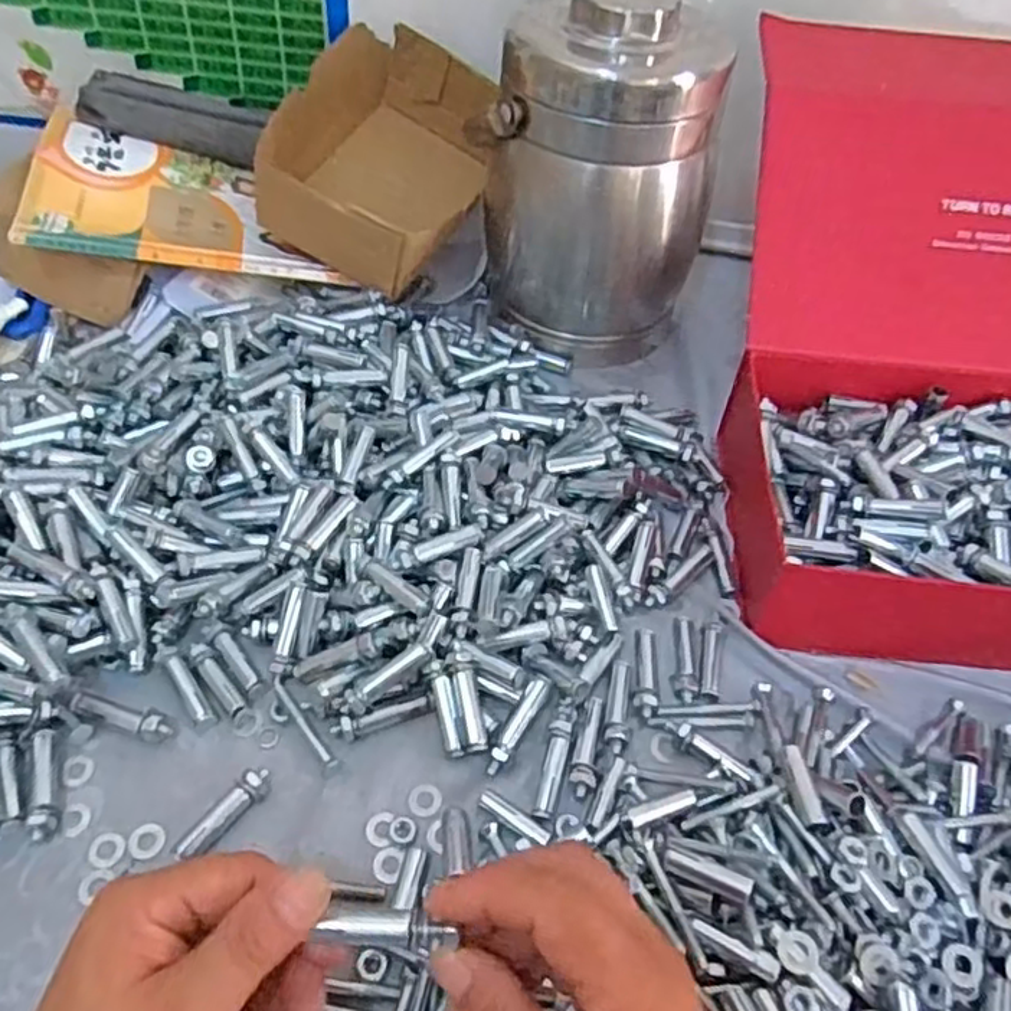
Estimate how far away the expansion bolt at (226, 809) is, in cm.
40.4
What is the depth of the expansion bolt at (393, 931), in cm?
29.8
